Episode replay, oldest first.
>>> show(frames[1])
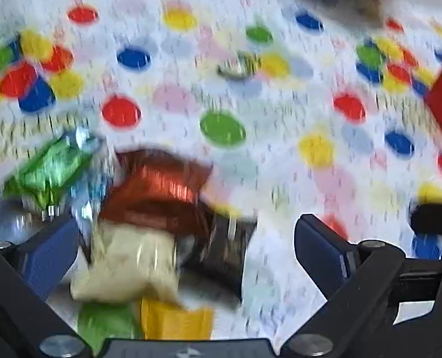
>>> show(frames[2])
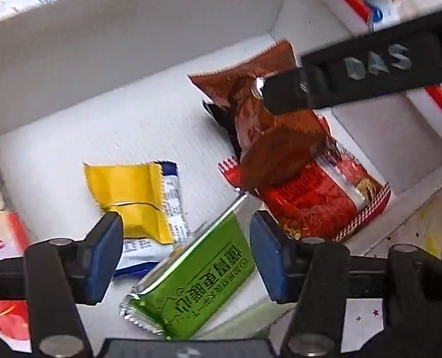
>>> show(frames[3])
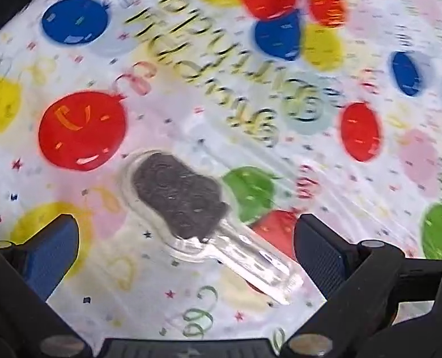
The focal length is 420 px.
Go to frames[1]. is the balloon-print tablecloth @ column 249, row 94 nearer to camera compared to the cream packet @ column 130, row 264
No
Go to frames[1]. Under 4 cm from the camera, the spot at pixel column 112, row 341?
No
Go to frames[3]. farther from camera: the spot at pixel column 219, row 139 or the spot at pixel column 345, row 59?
The spot at pixel column 345, row 59, it's more distant.
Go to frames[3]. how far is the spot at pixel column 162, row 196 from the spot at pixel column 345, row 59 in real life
18.4 cm
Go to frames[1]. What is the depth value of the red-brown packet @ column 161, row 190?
30.7 cm, roughly.
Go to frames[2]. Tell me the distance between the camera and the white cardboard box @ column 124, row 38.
It's 29.3 cm away.
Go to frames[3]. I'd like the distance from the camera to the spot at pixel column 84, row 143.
The camera is 22.1 cm from the spot at pixel column 84, row 143.
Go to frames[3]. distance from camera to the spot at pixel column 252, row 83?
Its depth is about 27.1 cm.
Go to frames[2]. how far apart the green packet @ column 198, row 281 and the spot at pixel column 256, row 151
I'd say 9.1 cm.
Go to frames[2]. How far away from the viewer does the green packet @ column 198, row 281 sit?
Around 26.0 cm.
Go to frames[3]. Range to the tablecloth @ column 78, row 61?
Approximately 23.4 cm.
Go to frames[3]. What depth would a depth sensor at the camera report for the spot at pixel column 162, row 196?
That's 22.8 cm.
